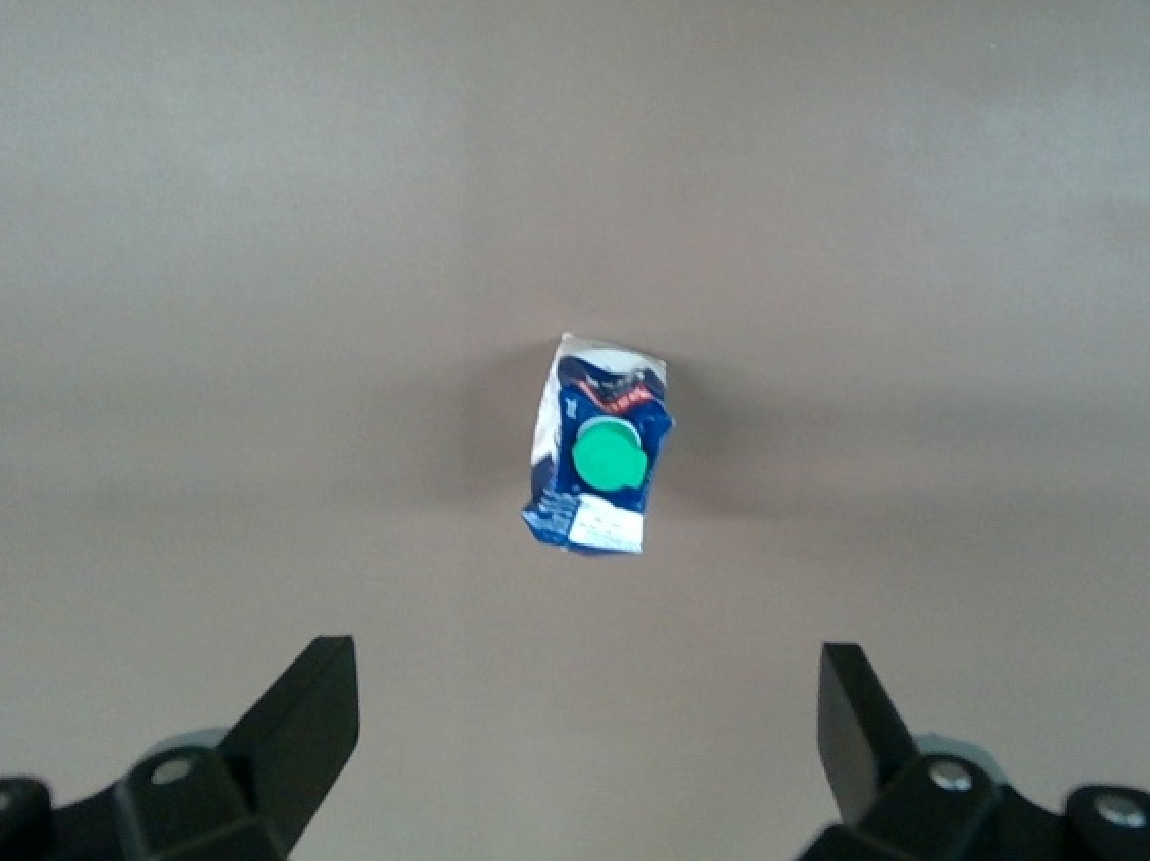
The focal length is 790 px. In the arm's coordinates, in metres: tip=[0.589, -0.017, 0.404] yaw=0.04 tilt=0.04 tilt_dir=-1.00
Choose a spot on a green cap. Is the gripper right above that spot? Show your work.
Green cap: pixel (609, 454)
Going straight down, the gripper lands at: (612, 436)
Error right in the picture: about -0.001 m
Error up in the picture: about -0.009 m
Picture right, in the arm's axes = (cos(yaw), sin(yaw)) = (cos(0.04), sin(0.04)) = (0.999, 0.040)
Picture up, in the arm's axes = (-sin(yaw), cos(yaw)) = (-0.040, 0.999)
Move = error right * picture right + error up * picture up = -0.001 * (0.999, 0.040) + (-0.009) * (-0.040, 0.999) = (-0.001, -0.009) m
Target = tip + move = (0.589, -0.017) + (-0.001, -0.009) = (0.588, -0.026) m
Length of the move = sqrt((-0.001)^2 + (-0.009)^2) = 0.009 m
Lined up (within 0.02 m)? 0.009 < 0.02, so yes
